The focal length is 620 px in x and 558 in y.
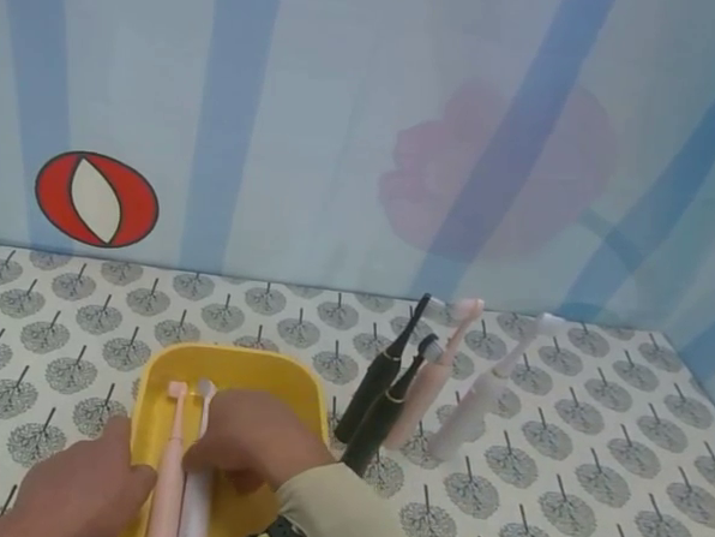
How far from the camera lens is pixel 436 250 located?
77.0 cm

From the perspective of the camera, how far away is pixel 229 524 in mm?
486

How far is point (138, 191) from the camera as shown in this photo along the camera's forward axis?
657 mm

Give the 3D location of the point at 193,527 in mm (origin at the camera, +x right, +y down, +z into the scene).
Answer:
(-126, 223, 459)

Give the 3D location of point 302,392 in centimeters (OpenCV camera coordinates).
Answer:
(-5.1, 12.7, 57.4)

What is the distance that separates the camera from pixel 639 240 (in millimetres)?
791

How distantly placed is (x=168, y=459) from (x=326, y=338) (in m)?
0.259

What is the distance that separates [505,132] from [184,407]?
1.430ft

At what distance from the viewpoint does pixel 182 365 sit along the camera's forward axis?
1.905ft

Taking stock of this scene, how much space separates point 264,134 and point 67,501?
426mm

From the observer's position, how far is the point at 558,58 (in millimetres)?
629

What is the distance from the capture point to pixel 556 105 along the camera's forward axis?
2.175 ft

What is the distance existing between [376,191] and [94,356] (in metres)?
0.359

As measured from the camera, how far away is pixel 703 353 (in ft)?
2.772

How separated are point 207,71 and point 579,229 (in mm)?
453

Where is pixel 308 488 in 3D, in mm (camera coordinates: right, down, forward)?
(-31, 151, 384)

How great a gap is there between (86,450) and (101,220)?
1.129ft

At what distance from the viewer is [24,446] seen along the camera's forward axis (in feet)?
1.589
